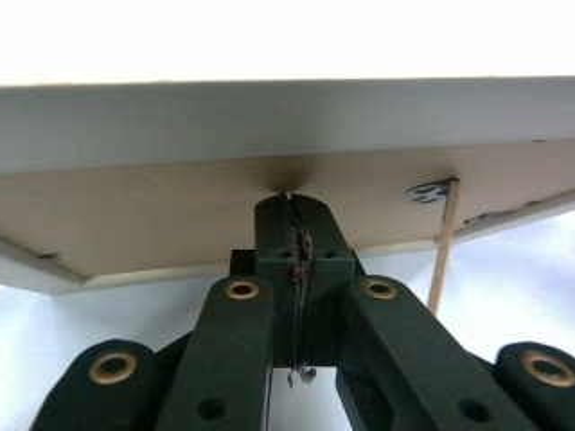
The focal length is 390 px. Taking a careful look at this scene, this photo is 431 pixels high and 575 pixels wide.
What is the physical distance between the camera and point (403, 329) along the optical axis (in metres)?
0.064

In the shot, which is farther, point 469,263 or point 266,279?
point 469,263

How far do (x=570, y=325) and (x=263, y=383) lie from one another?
10.69 inches

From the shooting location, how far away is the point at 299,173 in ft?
0.317

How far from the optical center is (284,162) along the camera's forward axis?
89 mm

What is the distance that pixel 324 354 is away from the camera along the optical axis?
87 mm

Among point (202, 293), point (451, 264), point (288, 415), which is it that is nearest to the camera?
point (288, 415)

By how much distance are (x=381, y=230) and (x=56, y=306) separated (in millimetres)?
180

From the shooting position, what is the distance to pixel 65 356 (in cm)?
18.7

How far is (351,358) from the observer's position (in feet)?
0.252

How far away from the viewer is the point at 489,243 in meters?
0.287

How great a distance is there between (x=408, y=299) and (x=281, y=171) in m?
0.040

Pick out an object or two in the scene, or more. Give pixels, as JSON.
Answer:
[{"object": "thin wooden stick", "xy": [444, 245]}]

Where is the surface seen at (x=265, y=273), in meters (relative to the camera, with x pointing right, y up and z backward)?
(-0.005, -0.012, -0.081)

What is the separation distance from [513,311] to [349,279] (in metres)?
0.218

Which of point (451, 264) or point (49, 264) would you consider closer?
point (49, 264)

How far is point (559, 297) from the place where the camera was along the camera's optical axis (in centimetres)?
26.7

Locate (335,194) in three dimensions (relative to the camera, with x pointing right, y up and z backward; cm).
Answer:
(1.5, 0.7, -12.7)
